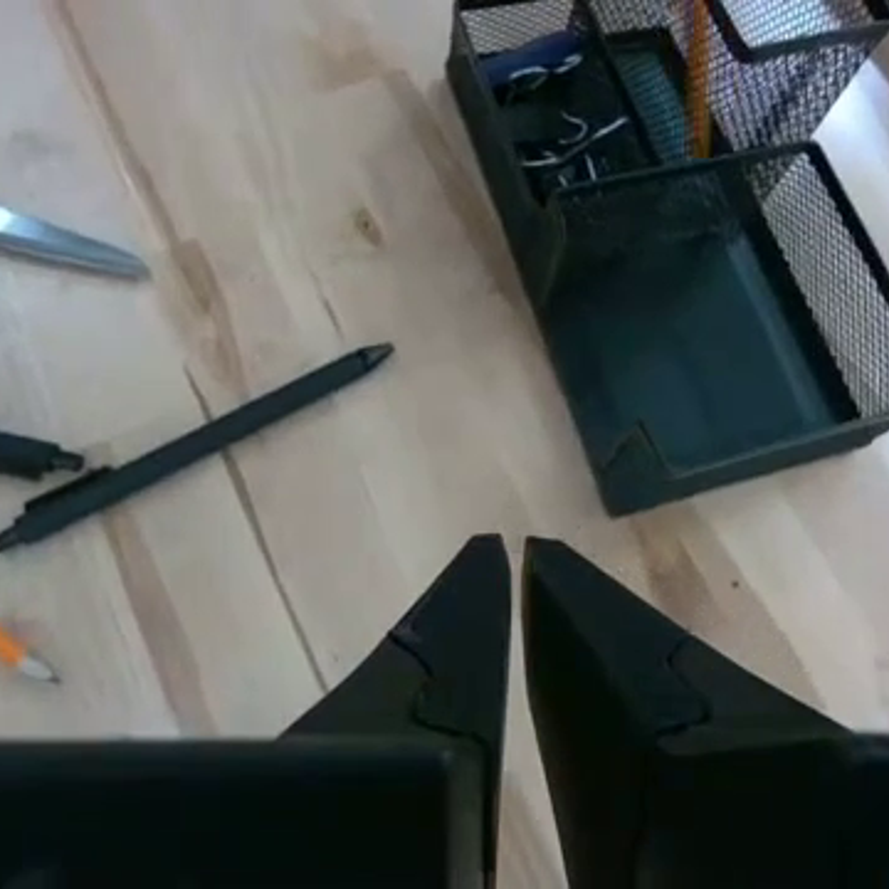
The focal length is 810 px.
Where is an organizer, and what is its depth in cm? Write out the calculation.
Pixel: (739, 349)
Edge pixels: (522, 274), (826, 162)
Size in the image = √((826 - 522)² + (274 - 162)²) = 324 px
True size ≈ 11.4 cm
Distance from the camera = focal length · true size / size in the image = 810 · 11.4 / 324 = 28.5 cm
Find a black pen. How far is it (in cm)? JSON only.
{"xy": [107, 485], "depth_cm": 26.1}
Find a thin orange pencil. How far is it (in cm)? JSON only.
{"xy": [700, 109], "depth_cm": 29.0}
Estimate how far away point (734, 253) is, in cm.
32.2
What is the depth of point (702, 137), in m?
0.297
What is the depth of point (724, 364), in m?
0.304
